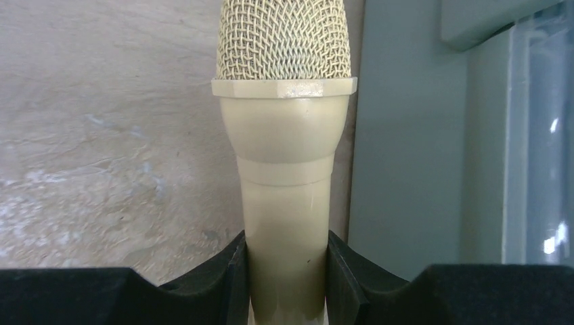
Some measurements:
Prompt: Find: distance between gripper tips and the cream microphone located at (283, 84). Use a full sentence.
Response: The gap between the jaw tips and the cream microphone located at (283, 84) is about 0.09 m.

